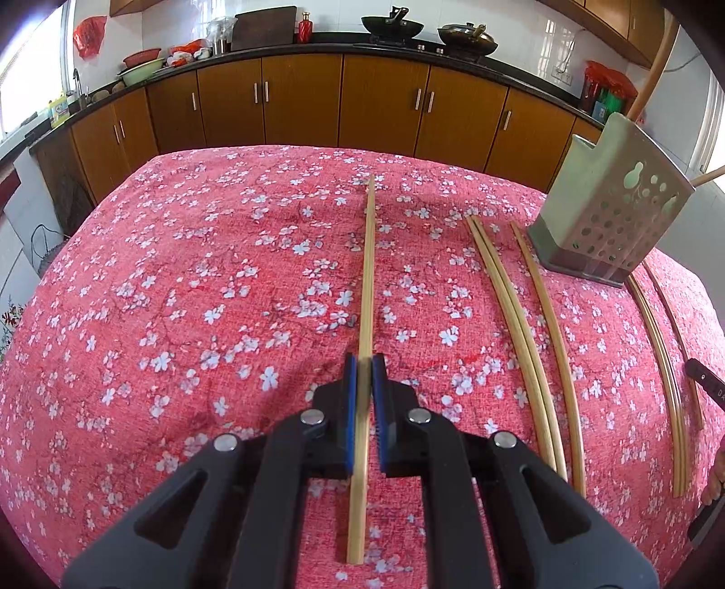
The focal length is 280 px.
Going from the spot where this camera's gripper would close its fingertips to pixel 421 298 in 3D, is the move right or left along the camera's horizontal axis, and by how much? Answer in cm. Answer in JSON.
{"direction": "right", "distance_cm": 3.4}

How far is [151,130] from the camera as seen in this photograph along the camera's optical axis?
1055mm

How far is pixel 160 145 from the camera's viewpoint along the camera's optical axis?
1.160 metres

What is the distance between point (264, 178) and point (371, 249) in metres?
0.133

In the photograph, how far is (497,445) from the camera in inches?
2.47

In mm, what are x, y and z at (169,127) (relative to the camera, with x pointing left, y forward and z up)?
(1088, 1081, 956)

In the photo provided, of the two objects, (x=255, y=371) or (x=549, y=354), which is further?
(x=549, y=354)

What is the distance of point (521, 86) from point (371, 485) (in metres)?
1.457

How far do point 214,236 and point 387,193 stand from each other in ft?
0.466

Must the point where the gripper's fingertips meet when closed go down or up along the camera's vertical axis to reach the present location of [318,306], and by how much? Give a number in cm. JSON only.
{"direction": "up", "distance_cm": 2.9}

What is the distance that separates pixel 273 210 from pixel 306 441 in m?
0.171

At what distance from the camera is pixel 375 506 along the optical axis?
0.088 meters

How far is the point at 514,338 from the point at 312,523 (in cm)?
13.9

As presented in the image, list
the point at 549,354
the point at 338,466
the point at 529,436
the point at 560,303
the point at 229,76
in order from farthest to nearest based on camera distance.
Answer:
the point at 229,76
the point at 560,303
the point at 549,354
the point at 529,436
the point at 338,466

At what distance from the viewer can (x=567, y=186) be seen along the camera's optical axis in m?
0.159

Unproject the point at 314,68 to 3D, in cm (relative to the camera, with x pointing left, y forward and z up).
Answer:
(20.4, 90.2, 99.4)

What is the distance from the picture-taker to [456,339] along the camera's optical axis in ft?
0.464

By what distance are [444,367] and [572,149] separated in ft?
0.629

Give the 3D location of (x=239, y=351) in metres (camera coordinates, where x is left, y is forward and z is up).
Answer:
(0.059, 0.125, -0.027)

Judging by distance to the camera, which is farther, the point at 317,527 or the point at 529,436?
the point at 529,436

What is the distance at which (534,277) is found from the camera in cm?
17.7

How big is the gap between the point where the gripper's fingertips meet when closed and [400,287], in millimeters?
55

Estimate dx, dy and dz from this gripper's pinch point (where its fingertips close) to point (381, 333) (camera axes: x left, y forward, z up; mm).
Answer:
(-10, 9, 16)

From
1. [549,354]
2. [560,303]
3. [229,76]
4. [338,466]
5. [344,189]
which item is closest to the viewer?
[338,466]

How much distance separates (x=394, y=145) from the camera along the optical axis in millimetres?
1190

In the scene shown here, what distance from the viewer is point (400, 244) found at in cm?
18.3
